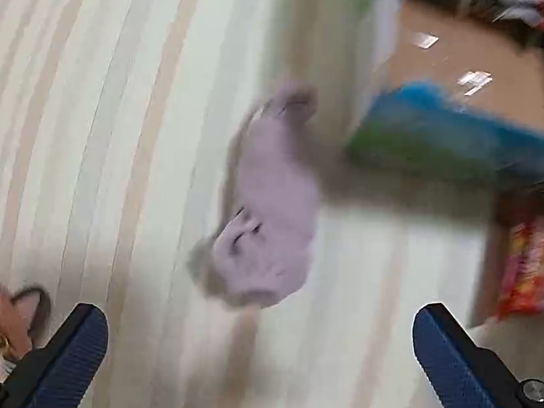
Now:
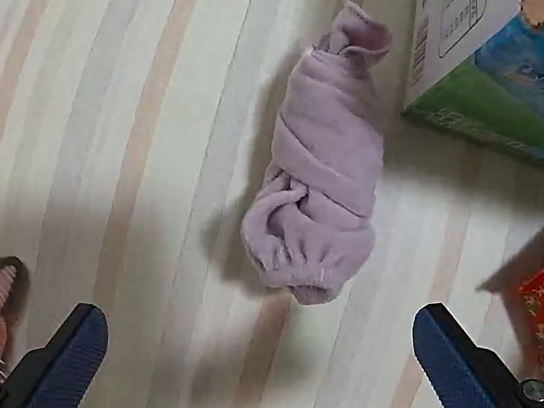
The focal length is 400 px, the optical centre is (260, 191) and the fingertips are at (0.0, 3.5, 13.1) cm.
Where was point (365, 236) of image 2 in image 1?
[305, 257]
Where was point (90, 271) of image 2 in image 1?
[101, 295]
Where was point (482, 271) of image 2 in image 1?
[428, 278]
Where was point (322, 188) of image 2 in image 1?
[271, 220]
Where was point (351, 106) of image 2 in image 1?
[291, 154]
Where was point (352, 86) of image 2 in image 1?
[291, 139]
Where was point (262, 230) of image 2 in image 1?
[226, 254]
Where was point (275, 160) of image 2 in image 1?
[238, 199]
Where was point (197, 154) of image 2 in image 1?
[182, 196]
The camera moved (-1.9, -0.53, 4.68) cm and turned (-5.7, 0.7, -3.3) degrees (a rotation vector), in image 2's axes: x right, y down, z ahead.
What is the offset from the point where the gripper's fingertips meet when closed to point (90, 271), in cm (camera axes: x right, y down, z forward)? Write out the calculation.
Same point in image 1: (101, 295)
Lens distortion: too large to triangulate
Depth ≈ 18.1 cm
Right of the camera ≈ -8.4 cm
Down from the camera ≈ 4.0 cm
From the fingertips = (right, down, depth) - fingertips = (-8.4, 4.0, 18.1) - (0.0, 3.5, 13.1) = (-8.4, 0.5, 5.0) cm
Would closing now pinch that exact spot? no
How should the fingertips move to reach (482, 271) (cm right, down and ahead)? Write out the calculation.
Same point in image 1: (428, 278)
Lens distortion: too large to triangulate
Depth ≈ 17.9 cm
Right of the camera ≈ 11.4 cm
Down from the camera ≈ 4.1 cm
From the fingertips = (right, down, depth) - fingertips = (11.4, 4.1, 17.9) - (0.0, 3.5, 13.1) = (11.4, 0.6, 4.8) cm
Would closing now pinch that exact spot? no
